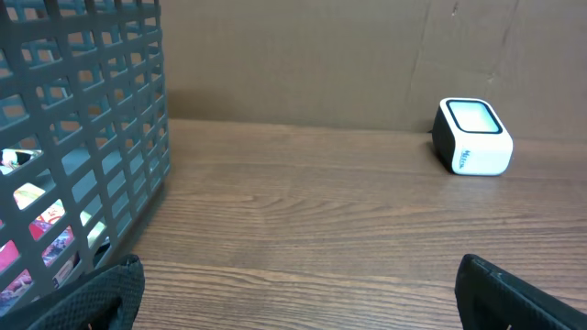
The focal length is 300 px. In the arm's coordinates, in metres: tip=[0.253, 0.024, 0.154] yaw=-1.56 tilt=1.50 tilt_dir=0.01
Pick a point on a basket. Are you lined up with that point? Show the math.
Basket: at (84, 108)
Going straight down, the gripper lands: below the picture
Gap right in the picture ≈ -0.137 m
Gap up in the picture ≈ 0.117 m
Picture right, in the arm's axes = (cos(yaw), sin(yaw)) = (cos(-1.56), sin(-1.56)) = (0.011, -1.000)
Picture up, in the arm's axes = (-sin(yaw), cos(yaw)) = (1.000, 0.011)
Move = gap right × picture right + gap up × picture up = -0.137 × (0.011, -1.000) + 0.117 × (1.000, 0.011) = (0.115, 0.138) m
Goal = tip + move = (0.253, 0.024) + (0.115, 0.138) = (0.368, 0.162) m
Length of the move = √(0.115² + 0.138²) = 0.180 m
Lined up (within 0.02 m)? 0.180 ≥ 0.02, so no
